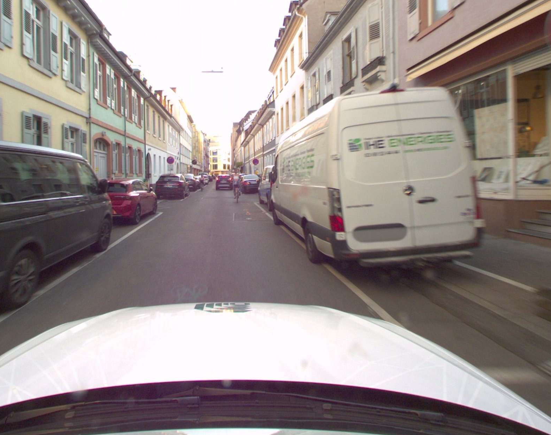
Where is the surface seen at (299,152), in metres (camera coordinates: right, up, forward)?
(0.43, 1.19, 6.34)

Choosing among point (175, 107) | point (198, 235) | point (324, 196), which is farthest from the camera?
point (175, 107)

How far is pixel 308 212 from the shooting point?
228 inches

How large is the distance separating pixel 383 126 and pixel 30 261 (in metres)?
4.87

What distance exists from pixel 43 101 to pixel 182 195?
11.4m

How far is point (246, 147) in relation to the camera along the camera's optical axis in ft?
237

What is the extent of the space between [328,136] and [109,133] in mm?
15806

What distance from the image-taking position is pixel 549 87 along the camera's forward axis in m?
7.29

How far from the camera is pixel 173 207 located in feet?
52.1

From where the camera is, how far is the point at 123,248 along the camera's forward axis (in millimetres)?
7076

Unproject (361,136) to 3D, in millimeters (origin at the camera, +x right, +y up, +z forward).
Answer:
(1014, 981, 4228)

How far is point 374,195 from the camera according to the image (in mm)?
4677

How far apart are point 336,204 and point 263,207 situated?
437 inches

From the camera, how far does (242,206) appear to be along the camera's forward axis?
1582 centimetres

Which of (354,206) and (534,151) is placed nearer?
(354,206)

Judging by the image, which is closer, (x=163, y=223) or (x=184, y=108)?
(x=163, y=223)

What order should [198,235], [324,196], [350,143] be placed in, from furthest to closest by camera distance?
[198,235] > [324,196] > [350,143]

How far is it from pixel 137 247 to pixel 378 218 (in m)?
4.91

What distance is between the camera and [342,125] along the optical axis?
15.2 ft

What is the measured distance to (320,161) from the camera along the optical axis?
5.01 meters

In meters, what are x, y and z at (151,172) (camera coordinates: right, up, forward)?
(-10.78, 3.84, 28.05)

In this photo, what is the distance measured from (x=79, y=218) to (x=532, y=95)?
30.5 feet

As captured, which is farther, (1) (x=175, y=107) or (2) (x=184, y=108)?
(2) (x=184, y=108)
